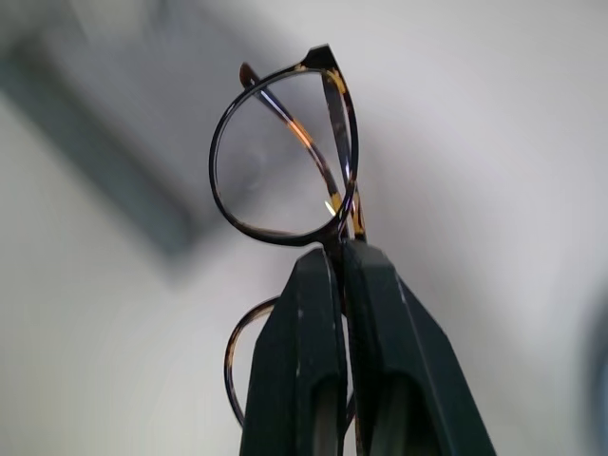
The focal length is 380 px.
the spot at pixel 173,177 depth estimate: 19.8cm
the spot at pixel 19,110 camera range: 20.3cm
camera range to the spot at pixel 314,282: 7.5cm
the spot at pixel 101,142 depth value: 20.3cm
